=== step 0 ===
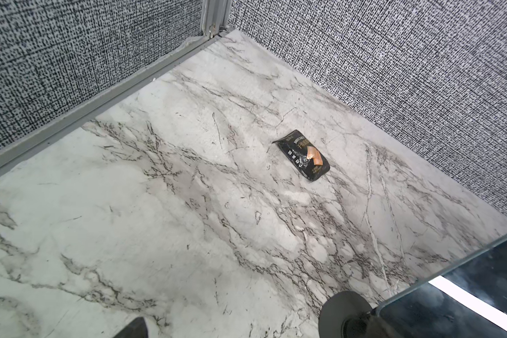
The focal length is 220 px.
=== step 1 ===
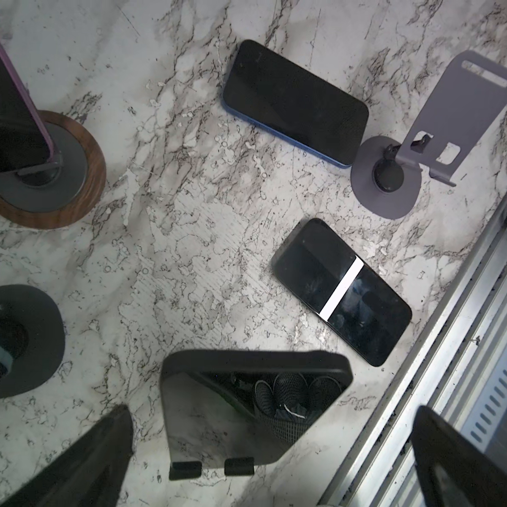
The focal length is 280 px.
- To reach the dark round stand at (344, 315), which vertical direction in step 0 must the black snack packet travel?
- Down
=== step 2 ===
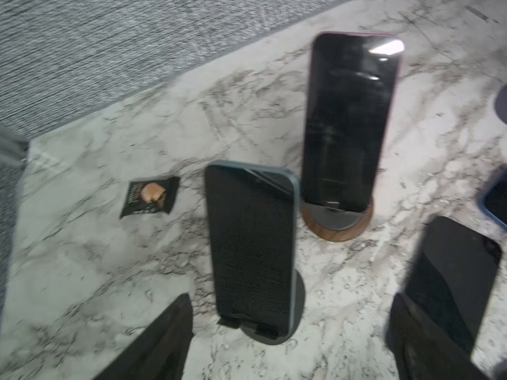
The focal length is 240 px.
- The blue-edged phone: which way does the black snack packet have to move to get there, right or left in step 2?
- Right
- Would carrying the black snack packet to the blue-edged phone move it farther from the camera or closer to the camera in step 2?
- Closer
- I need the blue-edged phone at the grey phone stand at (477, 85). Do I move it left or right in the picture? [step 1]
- Right
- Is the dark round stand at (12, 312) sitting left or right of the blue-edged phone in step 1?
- Left
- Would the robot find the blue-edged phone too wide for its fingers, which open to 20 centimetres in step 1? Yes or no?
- No
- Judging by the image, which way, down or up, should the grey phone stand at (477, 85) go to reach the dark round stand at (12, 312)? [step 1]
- Down
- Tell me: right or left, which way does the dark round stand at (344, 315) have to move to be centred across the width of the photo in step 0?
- Left
